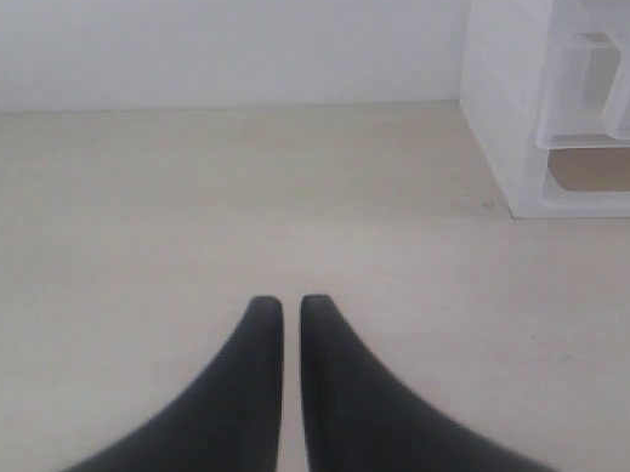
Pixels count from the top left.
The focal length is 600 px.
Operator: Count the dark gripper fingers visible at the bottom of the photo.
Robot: Two
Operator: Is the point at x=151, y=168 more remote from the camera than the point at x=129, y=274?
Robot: Yes
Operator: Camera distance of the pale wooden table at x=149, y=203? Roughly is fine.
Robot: Depth: 453 mm.
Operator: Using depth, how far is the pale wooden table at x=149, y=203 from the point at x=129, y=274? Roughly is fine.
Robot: It comes to 86 mm.
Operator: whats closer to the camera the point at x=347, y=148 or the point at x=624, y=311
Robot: Going with the point at x=624, y=311.
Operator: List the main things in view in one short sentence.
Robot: In view are a pale flat surface, a white structure at the right, a plain white backdrop and two dark gripper fingers.
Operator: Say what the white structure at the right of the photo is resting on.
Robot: The white structure is resting on the pale, flat surface.
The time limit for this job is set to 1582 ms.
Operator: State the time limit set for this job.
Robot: 1582 ms
